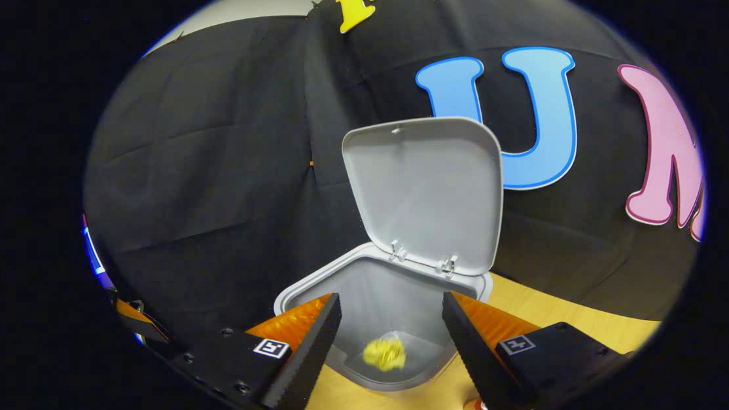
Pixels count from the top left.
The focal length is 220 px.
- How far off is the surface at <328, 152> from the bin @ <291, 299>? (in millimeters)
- 617 millimeters.
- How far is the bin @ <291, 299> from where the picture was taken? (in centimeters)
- 21.0 centimeters.
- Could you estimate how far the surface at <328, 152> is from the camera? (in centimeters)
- 72.4 centimeters.
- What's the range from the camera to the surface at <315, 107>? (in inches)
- 26.4 inches.
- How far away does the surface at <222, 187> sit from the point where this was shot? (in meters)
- 0.557 meters.
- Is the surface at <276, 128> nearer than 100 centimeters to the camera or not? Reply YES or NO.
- YES.
